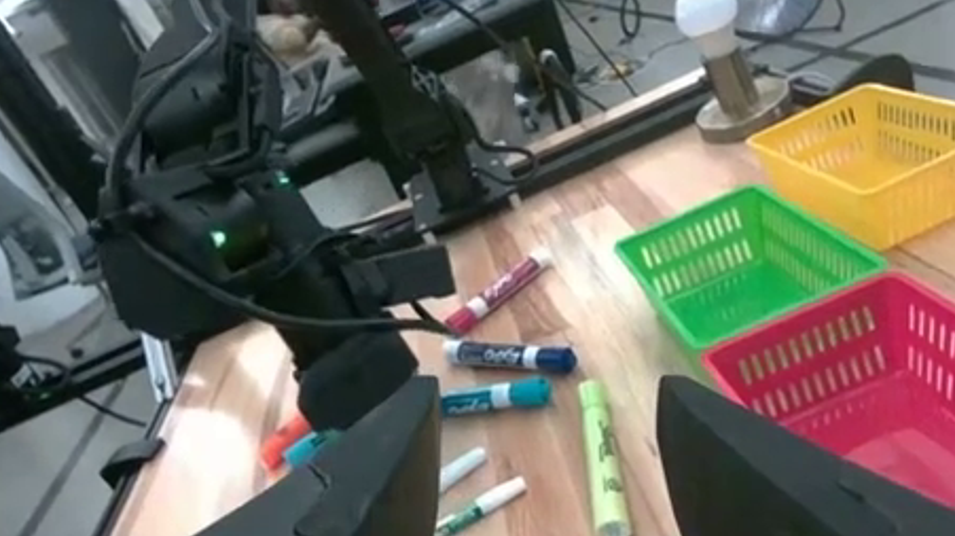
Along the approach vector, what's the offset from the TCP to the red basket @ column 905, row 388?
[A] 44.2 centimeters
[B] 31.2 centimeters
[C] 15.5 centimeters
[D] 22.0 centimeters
D
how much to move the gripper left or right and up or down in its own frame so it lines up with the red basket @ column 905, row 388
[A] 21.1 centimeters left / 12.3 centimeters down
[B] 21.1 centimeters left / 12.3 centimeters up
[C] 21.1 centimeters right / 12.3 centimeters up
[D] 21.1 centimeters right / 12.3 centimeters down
D
